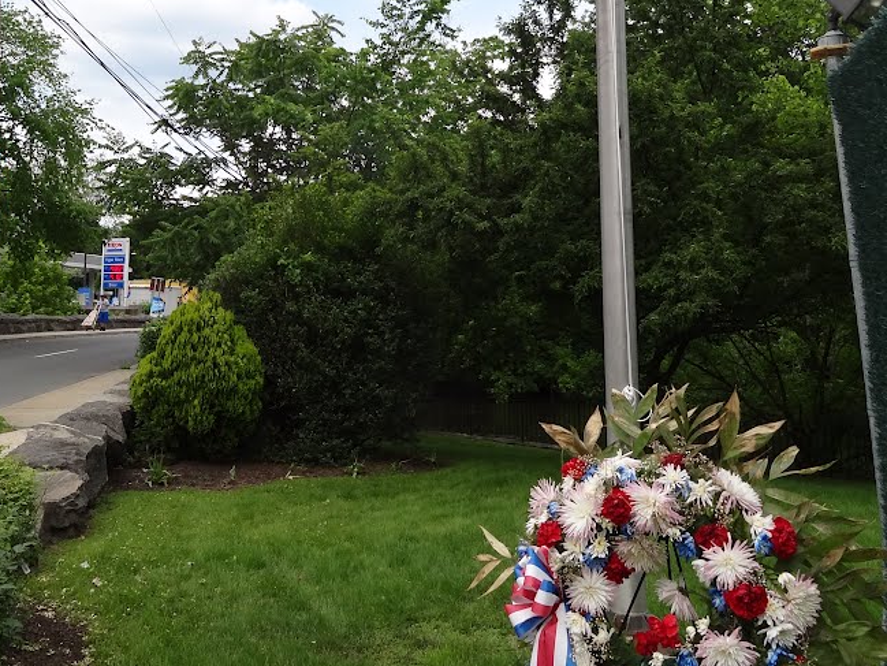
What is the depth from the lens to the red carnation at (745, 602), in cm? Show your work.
Edge pixels: (723, 597), (768, 597)
Actual span across the view ≈ 10.5 cm
Span in the image = 768 - 723 = 45 px
Focal length ≈ 960 px
Depth = focal length × actual span / span in the image = 960 × 10.5 / 45 = 224.0 cm
